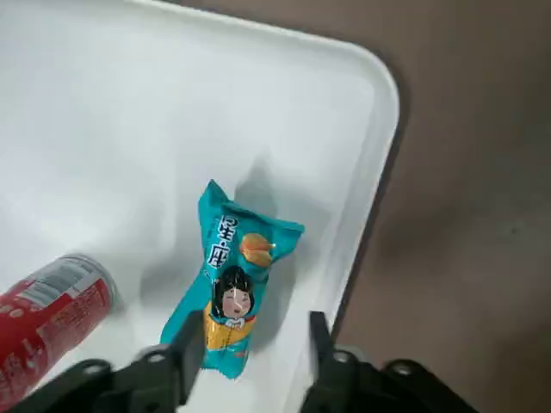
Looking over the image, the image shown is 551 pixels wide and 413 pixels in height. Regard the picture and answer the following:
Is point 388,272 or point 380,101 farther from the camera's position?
point 388,272

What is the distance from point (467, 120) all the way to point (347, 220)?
0.278 feet

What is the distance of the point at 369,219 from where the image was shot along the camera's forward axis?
20.0cm

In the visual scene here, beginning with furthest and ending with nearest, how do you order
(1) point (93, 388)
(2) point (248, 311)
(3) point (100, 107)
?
(3) point (100, 107) > (2) point (248, 311) > (1) point (93, 388)

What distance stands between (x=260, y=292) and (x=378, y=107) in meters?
0.120

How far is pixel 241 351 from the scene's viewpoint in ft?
0.608

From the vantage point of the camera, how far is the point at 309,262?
21.1 centimetres

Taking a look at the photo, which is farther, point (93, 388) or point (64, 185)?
point (64, 185)

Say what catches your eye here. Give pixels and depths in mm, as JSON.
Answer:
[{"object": "teal chips bag", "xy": [234, 289], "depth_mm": 167}]

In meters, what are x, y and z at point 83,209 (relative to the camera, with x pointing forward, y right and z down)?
(0.215, -0.126, 0.001)

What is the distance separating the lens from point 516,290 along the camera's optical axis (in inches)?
7.97

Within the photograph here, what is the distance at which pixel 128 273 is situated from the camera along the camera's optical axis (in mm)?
225

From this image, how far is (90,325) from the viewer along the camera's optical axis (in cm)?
20.9

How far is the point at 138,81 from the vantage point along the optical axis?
190 millimetres

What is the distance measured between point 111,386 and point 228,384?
16.2cm

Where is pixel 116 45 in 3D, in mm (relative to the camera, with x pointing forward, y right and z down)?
(186, -90, -92)

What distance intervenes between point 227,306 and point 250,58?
133mm

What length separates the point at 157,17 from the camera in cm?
18.0
